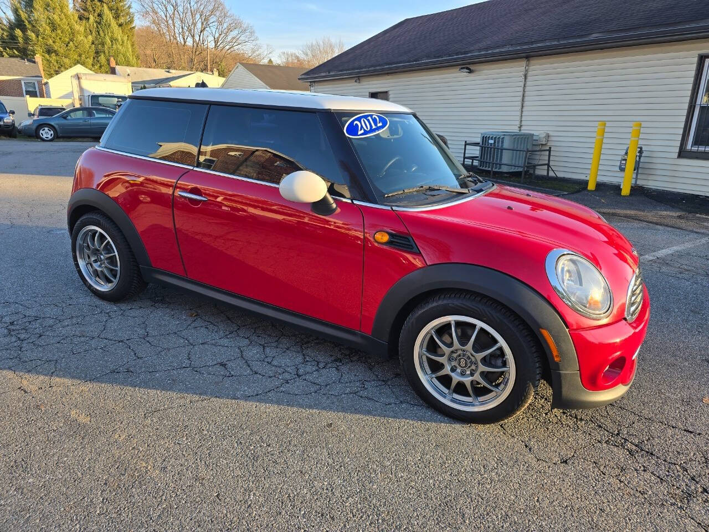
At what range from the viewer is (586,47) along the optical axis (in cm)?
1048

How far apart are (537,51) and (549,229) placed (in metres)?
10.6

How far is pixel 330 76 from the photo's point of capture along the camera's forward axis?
60.0 feet

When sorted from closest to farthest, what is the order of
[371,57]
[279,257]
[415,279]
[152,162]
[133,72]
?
[415,279]
[279,257]
[152,162]
[371,57]
[133,72]

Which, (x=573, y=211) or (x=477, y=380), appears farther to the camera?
(x=573, y=211)

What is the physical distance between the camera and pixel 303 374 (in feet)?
10.1

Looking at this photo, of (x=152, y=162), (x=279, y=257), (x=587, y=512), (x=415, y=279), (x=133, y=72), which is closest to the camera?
(x=587, y=512)

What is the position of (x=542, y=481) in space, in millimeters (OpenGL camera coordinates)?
(869, -994, -2229)

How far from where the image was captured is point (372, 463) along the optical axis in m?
2.32

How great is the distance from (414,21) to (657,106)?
12.1m

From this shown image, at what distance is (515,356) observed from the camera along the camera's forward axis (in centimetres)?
239

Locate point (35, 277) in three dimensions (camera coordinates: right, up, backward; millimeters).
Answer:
(-3048, -114, -4605)

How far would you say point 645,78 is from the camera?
1002cm

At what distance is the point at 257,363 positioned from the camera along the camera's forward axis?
3180 mm

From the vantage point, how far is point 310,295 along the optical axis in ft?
9.71

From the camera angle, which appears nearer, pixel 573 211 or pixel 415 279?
pixel 415 279

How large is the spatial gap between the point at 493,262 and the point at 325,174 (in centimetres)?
113

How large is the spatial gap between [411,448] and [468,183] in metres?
1.85

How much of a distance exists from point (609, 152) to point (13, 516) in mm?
12020

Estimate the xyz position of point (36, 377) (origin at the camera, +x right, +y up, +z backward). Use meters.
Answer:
(-1.94, -0.68, -2.95)

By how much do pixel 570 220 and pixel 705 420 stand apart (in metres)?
1.32

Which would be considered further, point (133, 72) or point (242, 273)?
point (133, 72)

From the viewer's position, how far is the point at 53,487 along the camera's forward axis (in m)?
2.12
